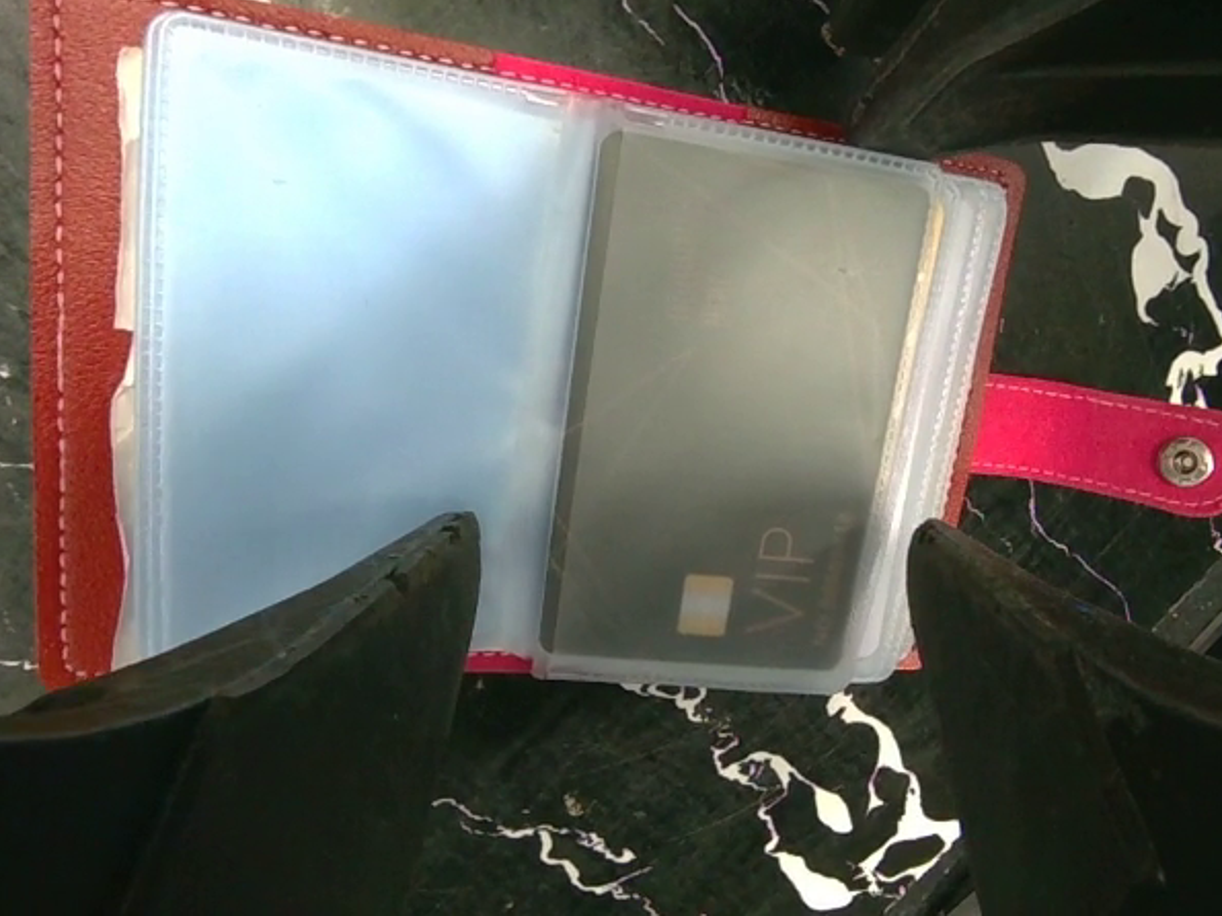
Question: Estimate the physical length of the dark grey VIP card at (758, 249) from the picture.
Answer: 85 mm

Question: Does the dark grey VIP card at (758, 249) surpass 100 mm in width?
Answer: no

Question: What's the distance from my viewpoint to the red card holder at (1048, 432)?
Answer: 183 mm

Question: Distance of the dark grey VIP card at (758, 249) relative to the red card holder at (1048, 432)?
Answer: 81 mm

